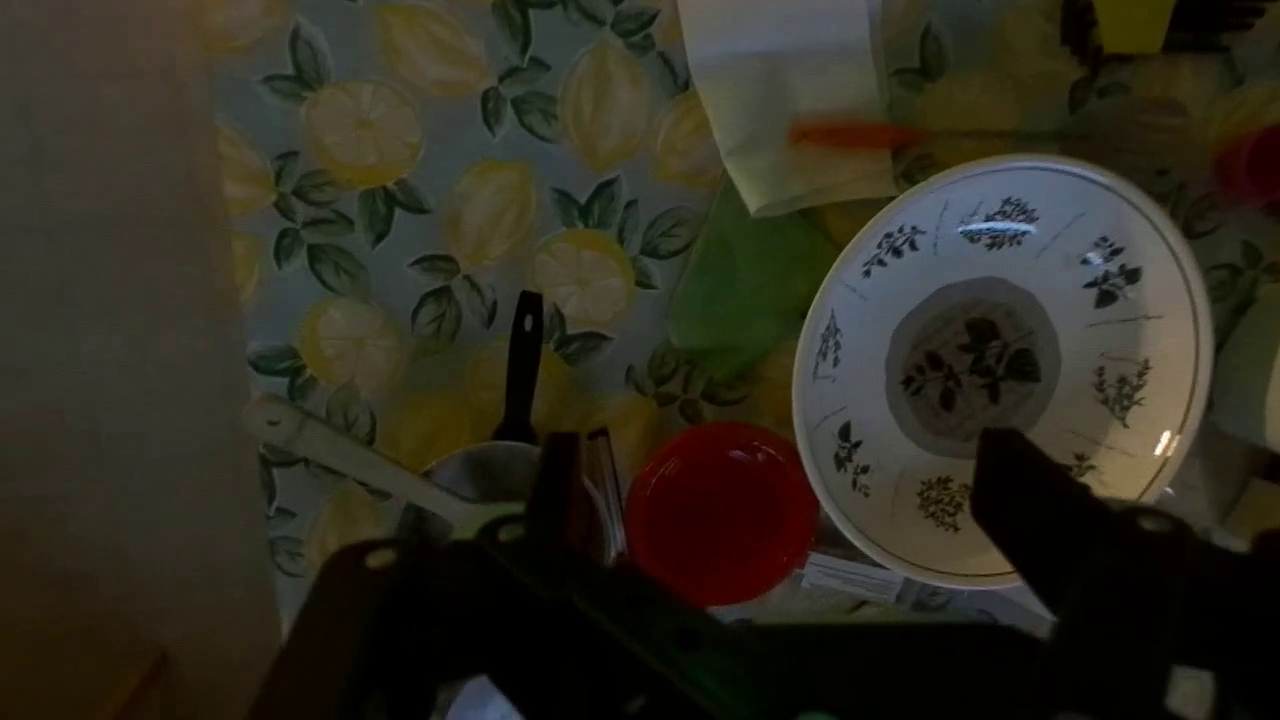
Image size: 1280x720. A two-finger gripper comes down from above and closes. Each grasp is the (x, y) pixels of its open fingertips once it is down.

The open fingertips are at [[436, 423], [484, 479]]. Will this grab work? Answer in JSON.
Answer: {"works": true}

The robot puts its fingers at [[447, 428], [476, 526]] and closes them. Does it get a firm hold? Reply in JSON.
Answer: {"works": true}

